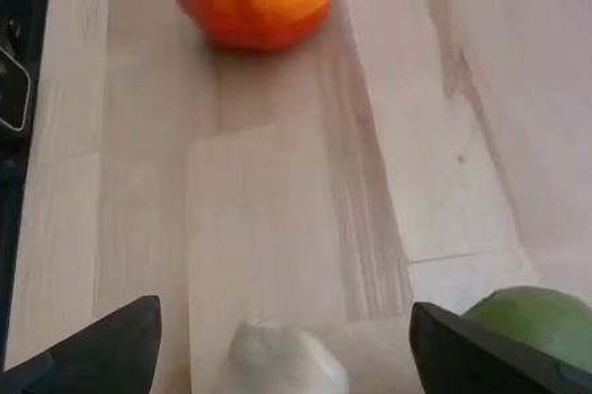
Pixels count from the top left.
**If I flick the green fruit located at column 563, row 342 sideways toward whichever left-or-right border of the image is farthest, does it go right or left?
A: right
B: left**
B: left

**Is the gripper's right side, from the camera's view, the side facing the green fruit located at column 563, row 342?
A: no
B: yes**
B: yes

